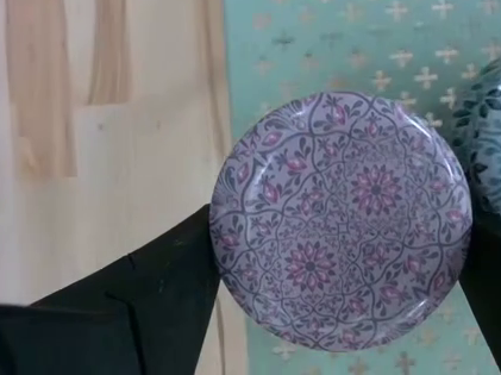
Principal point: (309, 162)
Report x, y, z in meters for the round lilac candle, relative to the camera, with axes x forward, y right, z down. (0.089, 0.008, 0.015)
